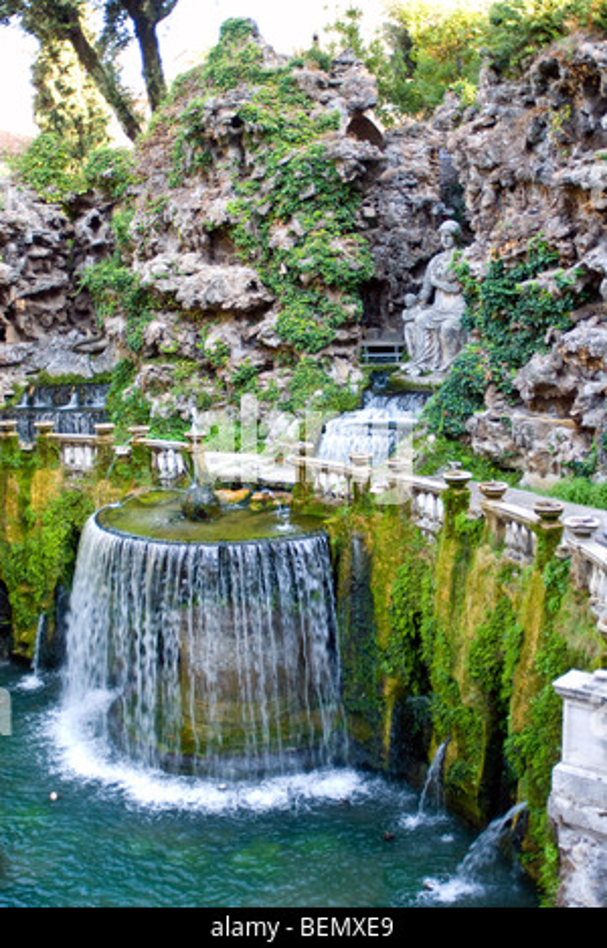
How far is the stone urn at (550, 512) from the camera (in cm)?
960.2
